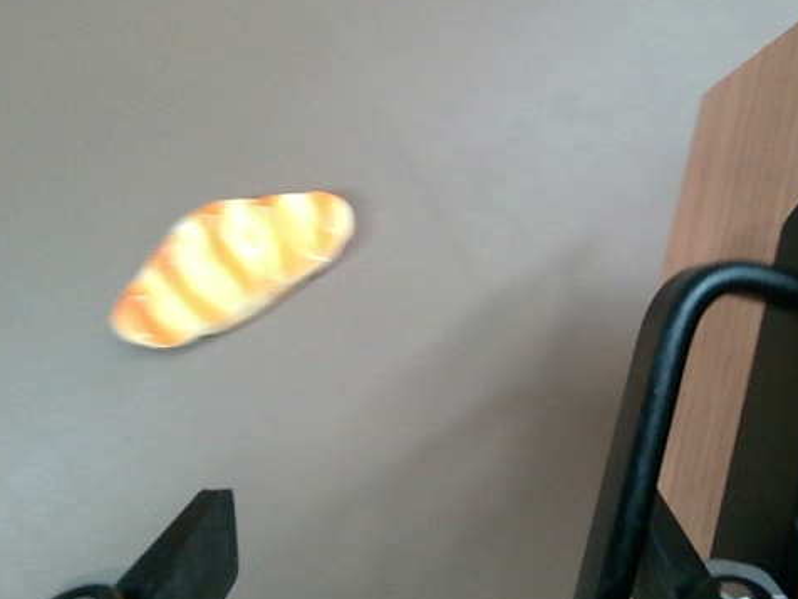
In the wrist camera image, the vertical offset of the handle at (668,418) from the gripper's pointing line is 0.027 m up.
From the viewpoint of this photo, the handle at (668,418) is 0.127 m away.
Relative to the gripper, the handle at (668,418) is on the right.
